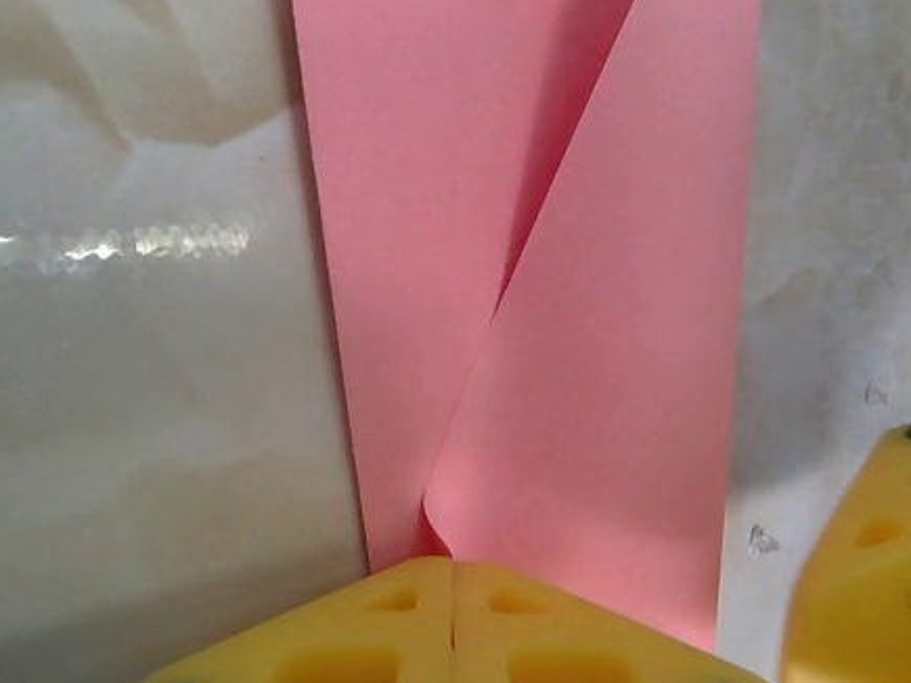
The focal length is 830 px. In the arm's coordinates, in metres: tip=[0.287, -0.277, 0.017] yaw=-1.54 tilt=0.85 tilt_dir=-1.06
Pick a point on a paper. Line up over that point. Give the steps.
Paper: at (551, 403)
Where the gripper would land: (429, 589)
Error right in the picture ≈ 0.018 m
Error up in the picture ≈ 0.020 m
Picture right, in the arm's axes = (cos(yaw), sin(yaw)) = (cos(-1.54), sin(-1.54)) = (0.031, -1.000)
Picture up, in the arm's axes = (-sin(yaw), cos(yaw)) = (1.000, 0.031)
Move = error right × picture right + error up × picture up = 0.018 × (0.031, -1.000) + 0.020 × (1.000, 0.031) = (0.021, -0.017) m
Goal = tip + move = (0.287, -0.277) + (0.021, -0.017) = (0.308, -0.294) m
Distance to move = √(0.021² + (-0.017)²) = 0.027 m
Lined up to begin with (within 0.02 m)? 0.027 ≥ 0.02, so no
